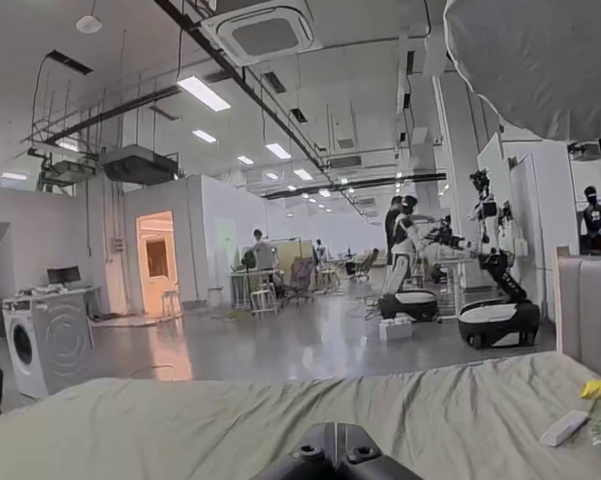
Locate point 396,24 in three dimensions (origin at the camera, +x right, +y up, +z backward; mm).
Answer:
(1652, 4007, -5681)

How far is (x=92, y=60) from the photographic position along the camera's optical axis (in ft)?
18.734

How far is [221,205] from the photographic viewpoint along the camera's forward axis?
7837 millimetres

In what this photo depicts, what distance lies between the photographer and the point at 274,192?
8203mm

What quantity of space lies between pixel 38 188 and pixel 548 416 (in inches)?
356.32

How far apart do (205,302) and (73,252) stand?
3.338 m

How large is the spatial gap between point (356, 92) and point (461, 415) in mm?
8240

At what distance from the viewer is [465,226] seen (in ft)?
17.794

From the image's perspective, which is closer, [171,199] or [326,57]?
[326,57]

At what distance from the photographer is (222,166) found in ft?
27.226

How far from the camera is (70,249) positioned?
276.95 inches

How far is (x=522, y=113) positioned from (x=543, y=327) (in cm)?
255.7

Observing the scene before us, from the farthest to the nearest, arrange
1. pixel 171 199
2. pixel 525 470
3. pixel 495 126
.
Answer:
pixel 171 199 → pixel 495 126 → pixel 525 470

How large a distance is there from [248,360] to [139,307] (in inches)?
192.09

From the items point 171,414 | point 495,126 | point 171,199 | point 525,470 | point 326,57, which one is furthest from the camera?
point 171,199

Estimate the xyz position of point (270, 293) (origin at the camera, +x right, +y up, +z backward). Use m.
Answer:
(-0.521, -0.916, -6.143)

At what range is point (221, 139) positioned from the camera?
8.189 metres

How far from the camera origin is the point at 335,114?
8611 millimetres

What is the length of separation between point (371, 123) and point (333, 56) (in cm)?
200.3

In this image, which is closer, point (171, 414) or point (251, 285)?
point (171, 414)

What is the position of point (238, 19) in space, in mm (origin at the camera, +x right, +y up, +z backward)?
(-645, 2156, -3069)

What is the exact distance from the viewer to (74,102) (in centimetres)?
682.1

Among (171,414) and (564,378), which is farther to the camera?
(171,414)
